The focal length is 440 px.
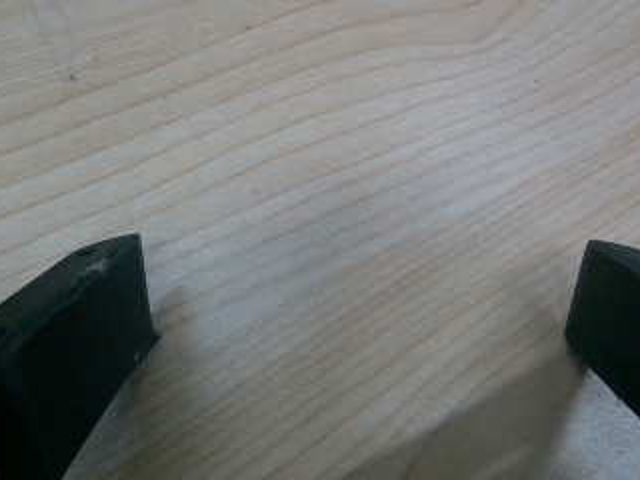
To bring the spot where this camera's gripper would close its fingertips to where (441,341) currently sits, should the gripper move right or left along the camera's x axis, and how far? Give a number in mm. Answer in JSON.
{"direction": "right", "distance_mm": 19}

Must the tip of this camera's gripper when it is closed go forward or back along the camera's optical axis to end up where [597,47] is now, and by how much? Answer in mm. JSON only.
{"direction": "forward", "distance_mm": 24}

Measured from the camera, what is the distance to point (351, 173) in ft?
0.388

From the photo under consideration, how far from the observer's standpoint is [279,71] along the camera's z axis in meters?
0.132

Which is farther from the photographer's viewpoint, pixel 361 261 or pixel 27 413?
pixel 361 261

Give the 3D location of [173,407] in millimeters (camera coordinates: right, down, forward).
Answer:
(-32, 37, 94)

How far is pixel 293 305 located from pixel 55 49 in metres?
0.111

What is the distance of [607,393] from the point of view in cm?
9.6

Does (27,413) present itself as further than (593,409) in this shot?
No

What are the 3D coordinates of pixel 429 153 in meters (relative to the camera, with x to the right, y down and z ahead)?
(0.030, -0.024, 0.121)

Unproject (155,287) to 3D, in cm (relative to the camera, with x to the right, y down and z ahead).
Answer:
(-4.0, 1.1, 10.6)

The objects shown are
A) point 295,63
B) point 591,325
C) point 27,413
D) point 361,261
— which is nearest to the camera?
point 27,413

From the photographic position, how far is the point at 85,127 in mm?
123

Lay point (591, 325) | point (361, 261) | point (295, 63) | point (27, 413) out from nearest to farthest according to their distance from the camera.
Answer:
point (27, 413)
point (591, 325)
point (361, 261)
point (295, 63)

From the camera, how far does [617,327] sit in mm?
76

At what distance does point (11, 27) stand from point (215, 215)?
0.097m

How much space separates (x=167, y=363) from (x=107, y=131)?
0.069 meters

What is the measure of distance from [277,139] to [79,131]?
0.056 meters

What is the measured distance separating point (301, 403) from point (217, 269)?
0.123ft

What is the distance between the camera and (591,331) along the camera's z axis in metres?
0.083

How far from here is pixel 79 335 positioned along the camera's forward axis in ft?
0.214

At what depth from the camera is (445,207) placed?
0.114 metres

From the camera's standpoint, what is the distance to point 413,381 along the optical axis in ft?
0.317

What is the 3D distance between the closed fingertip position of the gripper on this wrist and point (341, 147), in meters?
0.035

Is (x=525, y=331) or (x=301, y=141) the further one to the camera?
(x=301, y=141)

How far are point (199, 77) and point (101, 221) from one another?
0.171 ft

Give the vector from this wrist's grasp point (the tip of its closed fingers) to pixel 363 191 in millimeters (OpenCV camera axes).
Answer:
(2, -21, 2)
